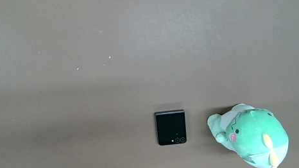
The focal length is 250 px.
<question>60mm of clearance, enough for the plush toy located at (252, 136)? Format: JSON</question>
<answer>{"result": false}</answer>
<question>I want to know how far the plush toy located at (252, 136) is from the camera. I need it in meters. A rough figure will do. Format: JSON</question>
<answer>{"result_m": 0.44}</answer>
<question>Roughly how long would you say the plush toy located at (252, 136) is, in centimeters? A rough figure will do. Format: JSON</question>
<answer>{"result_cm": 15}</answer>
